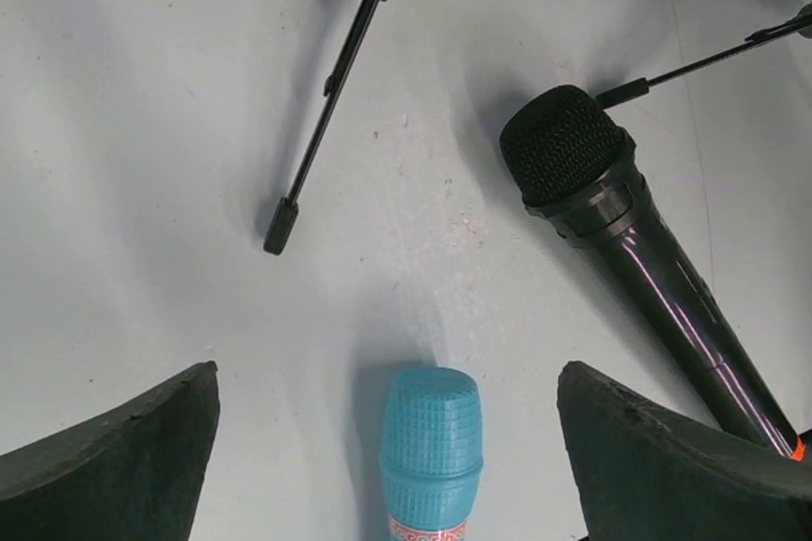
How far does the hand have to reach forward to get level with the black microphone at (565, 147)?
0.106 meters
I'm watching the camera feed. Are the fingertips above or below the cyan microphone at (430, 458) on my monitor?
above
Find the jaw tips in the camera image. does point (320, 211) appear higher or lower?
higher
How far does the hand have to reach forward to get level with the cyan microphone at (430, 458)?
0.019 meters
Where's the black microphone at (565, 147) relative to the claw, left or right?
right
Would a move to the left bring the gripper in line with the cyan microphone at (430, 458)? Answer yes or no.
no
